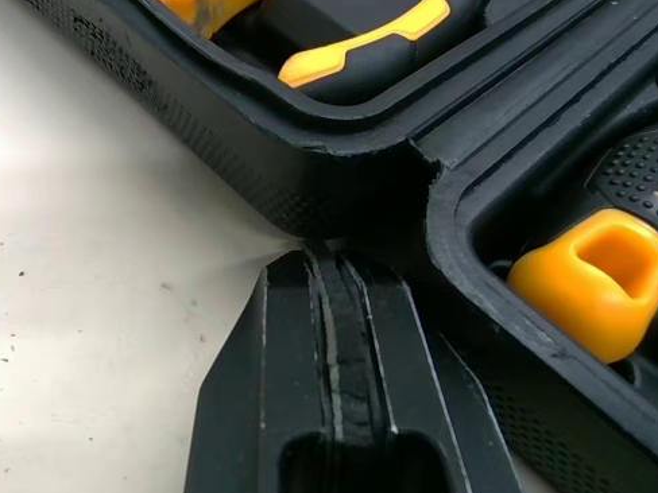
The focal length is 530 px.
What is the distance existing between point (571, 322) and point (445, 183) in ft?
0.08

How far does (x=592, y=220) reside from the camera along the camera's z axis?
0.07 metres

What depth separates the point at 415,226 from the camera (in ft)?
0.24

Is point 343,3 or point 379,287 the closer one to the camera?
point 379,287

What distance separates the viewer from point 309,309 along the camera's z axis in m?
0.07

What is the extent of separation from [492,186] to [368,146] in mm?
18

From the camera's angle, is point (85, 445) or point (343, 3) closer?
point (85, 445)

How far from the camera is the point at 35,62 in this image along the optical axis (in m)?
0.12

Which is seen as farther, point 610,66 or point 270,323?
point 610,66

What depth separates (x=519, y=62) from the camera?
3.54 inches

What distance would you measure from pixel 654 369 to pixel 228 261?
73mm

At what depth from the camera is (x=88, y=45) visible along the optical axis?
11.3 centimetres

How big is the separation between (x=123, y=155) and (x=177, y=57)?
3.3 centimetres

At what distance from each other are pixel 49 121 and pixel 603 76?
10.7cm

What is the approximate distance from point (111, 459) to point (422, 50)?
0.273ft

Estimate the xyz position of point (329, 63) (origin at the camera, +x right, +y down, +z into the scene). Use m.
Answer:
(0.000, -0.028, 0.084)

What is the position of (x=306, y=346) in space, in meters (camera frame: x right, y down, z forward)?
(-0.003, 0.012, 0.062)

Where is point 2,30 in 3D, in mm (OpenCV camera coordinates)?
(-77, -51, 124)

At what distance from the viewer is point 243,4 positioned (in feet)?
0.35

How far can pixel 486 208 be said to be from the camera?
2.79 inches

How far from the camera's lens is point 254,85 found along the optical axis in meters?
0.07
